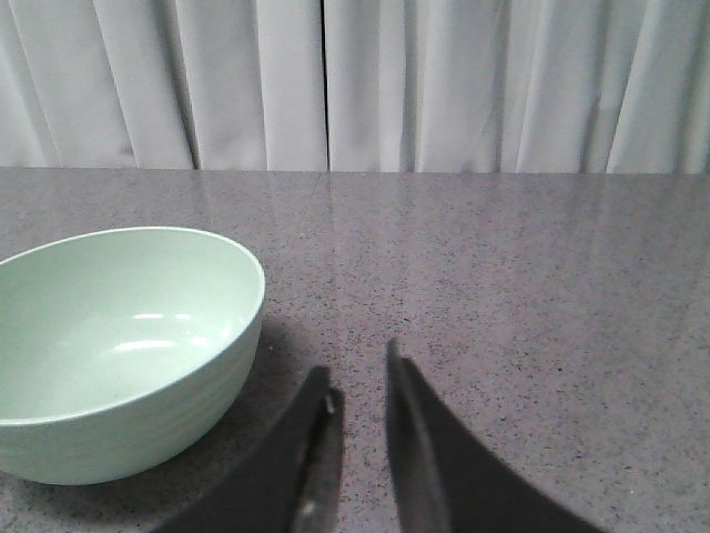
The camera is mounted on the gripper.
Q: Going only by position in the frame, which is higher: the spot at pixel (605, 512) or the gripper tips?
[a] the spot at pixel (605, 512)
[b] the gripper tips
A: [b] the gripper tips
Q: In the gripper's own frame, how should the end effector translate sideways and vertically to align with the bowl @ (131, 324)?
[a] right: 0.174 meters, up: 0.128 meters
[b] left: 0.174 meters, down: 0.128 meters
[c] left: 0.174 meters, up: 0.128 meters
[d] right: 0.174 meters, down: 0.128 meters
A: [b] left: 0.174 meters, down: 0.128 meters
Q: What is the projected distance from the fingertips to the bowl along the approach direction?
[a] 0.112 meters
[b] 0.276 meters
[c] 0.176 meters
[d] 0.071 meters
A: [b] 0.276 meters
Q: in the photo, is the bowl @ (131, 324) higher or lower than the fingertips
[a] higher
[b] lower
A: [a] higher
